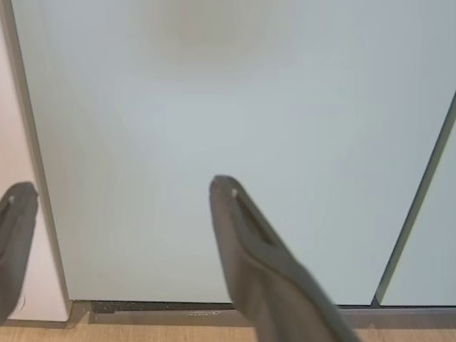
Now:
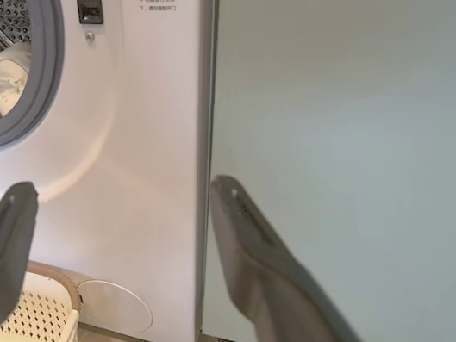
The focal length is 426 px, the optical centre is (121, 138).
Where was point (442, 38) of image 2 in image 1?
[181, 15]
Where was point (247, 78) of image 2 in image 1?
[49, 62]
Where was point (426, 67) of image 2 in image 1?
[176, 39]
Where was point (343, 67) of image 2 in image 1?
[118, 45]
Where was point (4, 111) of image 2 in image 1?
out of view
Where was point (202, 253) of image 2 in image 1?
[52, 224]
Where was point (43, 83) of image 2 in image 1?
out of view
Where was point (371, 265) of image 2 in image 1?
[184, 207]
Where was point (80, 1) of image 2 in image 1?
out of view
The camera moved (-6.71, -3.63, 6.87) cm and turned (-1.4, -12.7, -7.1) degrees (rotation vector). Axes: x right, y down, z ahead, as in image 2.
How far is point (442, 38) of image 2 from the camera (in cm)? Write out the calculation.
In image 1: (181, 15)
Lens distortion: too large to triangulate
Estimated depth: about 27.1 cm
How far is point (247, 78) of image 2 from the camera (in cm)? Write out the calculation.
In image 1: (49, 62)
Lens distortion: small
Corrected for the turn = (49, 62) rotated by (1.4, 12.7, 7.1) degrees = (154, 50)
Parallax in x = 154 - 247 = -93 px
Pixels from centre = 154 - 121 = 33 px
Depth = (focal length * move right - pixels from centre * move ahead) / parallax = (426 * (-6.71) - 33 * 6.87) / (-93) = (-2858.46 - 226.71) / (-93) = -3085.17 / (-93) = 33.2 cm
